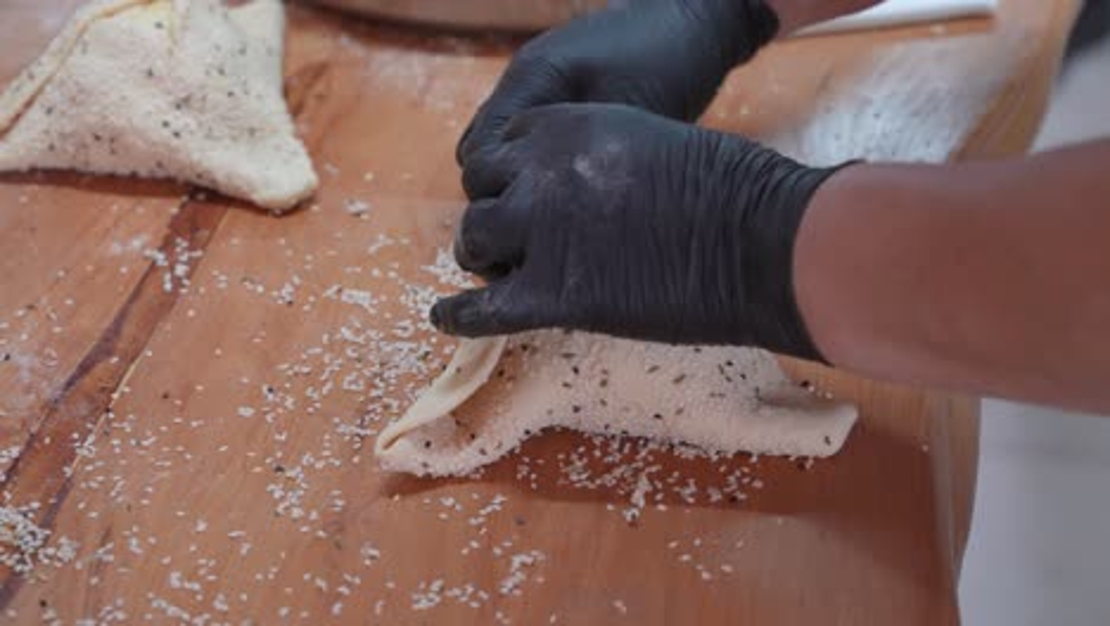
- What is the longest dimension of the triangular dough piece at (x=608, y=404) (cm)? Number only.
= 18.7
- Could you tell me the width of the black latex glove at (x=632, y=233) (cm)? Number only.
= 8.5
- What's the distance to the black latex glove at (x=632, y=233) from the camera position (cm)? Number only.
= 74.0
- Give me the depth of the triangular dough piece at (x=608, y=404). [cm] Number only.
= 76.4
